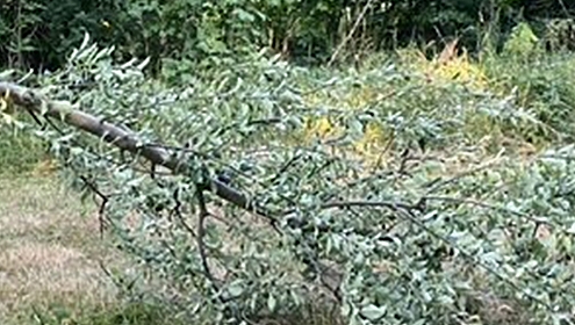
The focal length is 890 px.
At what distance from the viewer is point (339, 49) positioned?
6.64 metres

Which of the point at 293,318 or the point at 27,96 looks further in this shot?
the point at 293,318

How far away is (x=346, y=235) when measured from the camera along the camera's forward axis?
231 cm

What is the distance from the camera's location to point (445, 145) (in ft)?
9.36

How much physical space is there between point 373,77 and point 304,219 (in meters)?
0.51

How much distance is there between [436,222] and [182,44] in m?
4.55

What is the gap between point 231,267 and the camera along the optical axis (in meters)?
2.49

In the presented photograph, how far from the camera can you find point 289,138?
259 cm

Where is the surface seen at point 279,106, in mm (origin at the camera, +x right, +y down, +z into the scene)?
(-25, -152, 2440)

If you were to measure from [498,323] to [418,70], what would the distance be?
3.37 metres

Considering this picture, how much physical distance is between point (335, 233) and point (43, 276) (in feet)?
4.21

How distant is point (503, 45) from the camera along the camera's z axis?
23.5 feet

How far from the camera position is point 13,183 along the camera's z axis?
4699mm

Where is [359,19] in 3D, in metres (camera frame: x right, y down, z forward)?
(0.55, -1.13, 7.22)

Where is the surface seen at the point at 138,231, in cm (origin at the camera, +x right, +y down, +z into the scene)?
(-45, 21, 264)

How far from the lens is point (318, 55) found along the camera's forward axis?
7729 millimetres

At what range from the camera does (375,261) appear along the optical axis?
234 cm

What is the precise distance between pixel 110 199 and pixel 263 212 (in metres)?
0.44

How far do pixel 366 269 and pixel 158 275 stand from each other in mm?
716
